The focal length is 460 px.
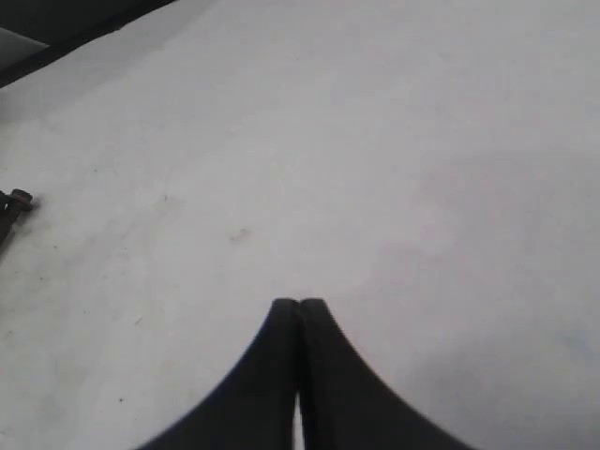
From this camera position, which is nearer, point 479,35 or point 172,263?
point 172,263

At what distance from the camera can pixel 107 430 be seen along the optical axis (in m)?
0.218

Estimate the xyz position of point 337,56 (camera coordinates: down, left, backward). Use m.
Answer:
(-0.110, -0.027, -0.345)

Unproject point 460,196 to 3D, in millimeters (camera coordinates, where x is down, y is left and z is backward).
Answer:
(-4, -82, -237)

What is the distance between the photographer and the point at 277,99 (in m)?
0.335

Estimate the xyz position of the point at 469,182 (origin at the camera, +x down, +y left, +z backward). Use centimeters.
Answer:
(-1.2, -8.8, -24.1)

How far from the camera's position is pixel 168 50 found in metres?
0.432

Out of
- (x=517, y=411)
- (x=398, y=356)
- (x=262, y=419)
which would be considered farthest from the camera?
(x=398, y=356)

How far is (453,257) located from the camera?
21.8cm

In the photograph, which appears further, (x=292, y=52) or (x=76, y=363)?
(x=292, y=52)

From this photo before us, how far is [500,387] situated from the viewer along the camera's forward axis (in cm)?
17.9

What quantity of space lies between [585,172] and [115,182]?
0.292 m

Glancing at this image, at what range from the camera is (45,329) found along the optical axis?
0.268 m

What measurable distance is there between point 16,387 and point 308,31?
1.038 ft

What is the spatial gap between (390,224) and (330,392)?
171mm

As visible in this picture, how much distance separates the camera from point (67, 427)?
0.225 meters

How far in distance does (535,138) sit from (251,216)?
0.530 ft

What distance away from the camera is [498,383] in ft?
0.590

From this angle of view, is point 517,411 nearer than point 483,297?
Yes

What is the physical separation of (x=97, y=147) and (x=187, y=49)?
125 millimetres

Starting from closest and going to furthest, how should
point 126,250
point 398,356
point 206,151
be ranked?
point 398,356 → point 126,250 → point 206,151

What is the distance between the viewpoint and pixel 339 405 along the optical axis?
0.072m

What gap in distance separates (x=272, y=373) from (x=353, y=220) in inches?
6.76
